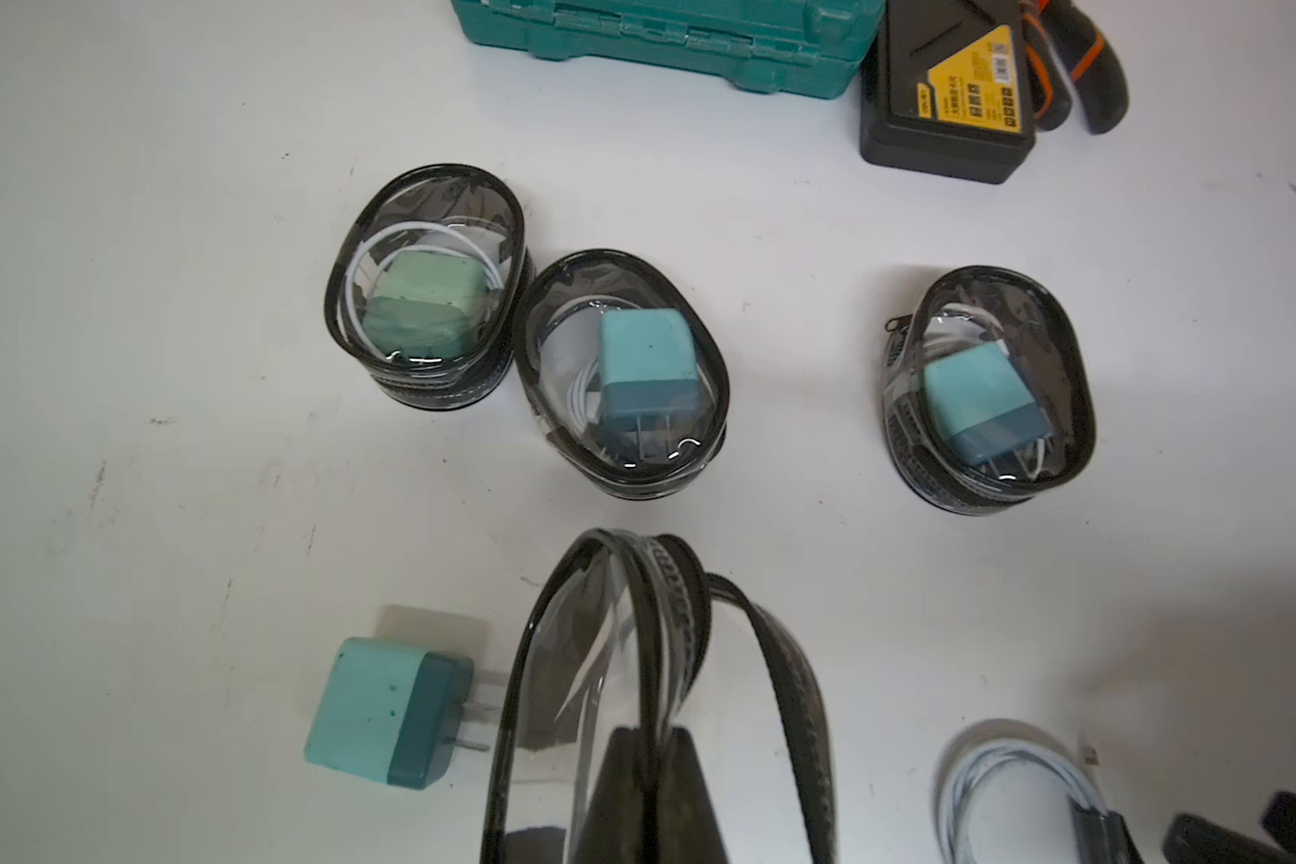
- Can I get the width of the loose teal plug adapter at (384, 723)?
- 4.9 centimeters
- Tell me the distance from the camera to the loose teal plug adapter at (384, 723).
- 17.9 centimeters
